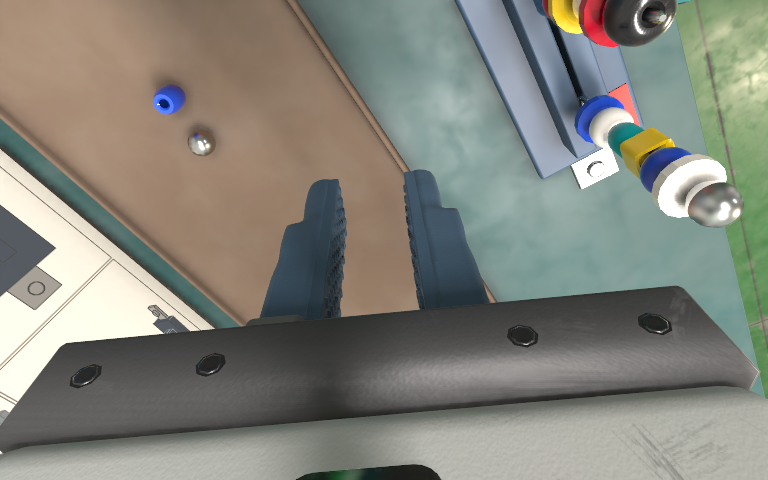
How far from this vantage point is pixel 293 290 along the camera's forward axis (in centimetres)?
10.6

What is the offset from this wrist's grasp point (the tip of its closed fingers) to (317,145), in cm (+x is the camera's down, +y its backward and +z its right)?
(-3.8, -8.5, -3.3)

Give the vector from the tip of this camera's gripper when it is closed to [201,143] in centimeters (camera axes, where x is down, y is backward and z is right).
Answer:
(-3.5, -6.9, -9.2)

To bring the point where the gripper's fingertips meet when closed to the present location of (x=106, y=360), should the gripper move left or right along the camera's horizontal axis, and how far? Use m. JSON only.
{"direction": "left", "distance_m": 0.043}

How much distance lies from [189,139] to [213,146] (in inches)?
0.47

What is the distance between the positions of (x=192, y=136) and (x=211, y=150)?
0.037 ft

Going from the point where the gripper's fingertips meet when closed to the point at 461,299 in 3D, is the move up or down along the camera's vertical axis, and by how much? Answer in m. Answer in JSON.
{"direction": "down", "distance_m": 0.028}

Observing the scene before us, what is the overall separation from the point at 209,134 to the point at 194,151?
0.039ft

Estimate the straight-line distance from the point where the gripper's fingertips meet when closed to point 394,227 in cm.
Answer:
11.6

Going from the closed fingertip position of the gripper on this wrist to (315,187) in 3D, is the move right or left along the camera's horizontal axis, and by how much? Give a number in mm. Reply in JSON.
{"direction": "left", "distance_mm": 20}

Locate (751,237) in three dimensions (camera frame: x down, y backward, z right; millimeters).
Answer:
(-7, -1257, 1037)

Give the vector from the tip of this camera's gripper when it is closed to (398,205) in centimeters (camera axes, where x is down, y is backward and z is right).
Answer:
(-0.6, -10.7, 1.2)

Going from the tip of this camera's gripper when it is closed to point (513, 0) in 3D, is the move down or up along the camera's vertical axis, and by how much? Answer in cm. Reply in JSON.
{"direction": "up", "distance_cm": 8.7}

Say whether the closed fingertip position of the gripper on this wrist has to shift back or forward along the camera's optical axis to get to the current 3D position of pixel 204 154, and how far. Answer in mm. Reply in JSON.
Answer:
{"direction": "forward", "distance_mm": 74}

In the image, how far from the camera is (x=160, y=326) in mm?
293

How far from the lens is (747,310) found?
1.415 meters

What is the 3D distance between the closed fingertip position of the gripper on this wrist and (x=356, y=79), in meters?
0.098

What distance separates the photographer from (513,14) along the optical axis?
0.650ft

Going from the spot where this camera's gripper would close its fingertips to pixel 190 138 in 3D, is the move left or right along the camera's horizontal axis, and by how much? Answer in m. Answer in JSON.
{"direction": "left", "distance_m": 0.098}

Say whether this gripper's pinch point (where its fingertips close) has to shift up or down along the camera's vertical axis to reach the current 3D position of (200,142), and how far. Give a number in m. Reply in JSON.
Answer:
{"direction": "up", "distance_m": 0.036}
